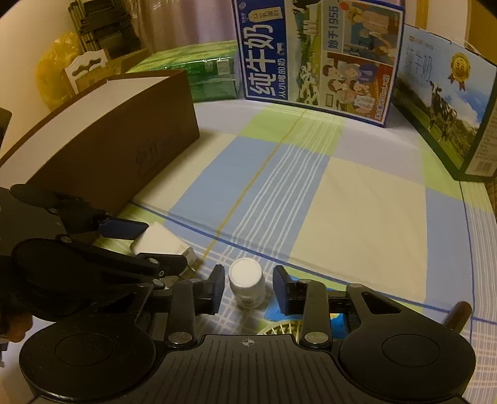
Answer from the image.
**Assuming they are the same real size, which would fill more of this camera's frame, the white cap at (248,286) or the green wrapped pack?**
the white cap

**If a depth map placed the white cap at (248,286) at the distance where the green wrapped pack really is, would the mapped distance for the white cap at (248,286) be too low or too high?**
too high

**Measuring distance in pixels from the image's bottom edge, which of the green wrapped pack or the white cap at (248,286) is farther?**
the green wrapped pack

